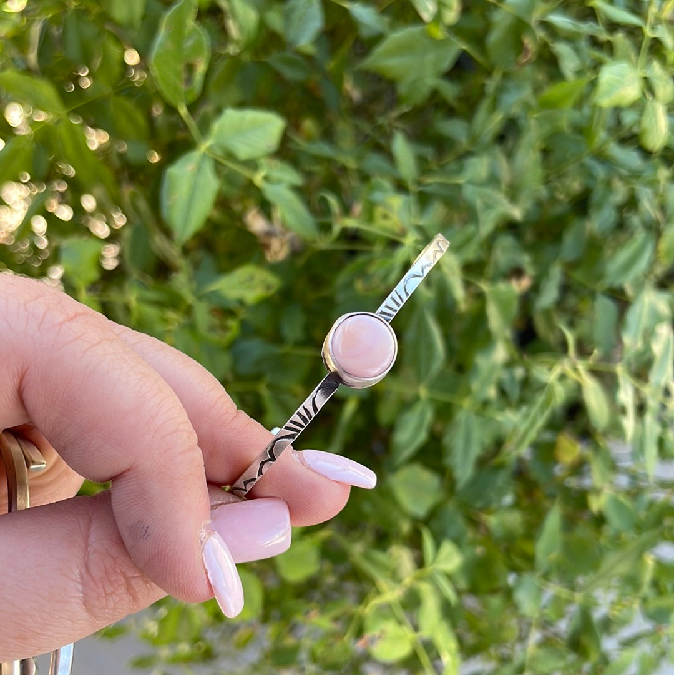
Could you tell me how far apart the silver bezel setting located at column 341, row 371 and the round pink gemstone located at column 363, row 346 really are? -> Roughly 0.6 cm in a straight line.
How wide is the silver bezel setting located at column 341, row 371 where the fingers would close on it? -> It's about 1.4 cm across.
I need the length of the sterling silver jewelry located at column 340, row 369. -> About 6.0 cm.
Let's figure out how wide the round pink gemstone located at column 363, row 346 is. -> My estimate is 1.2 cm.
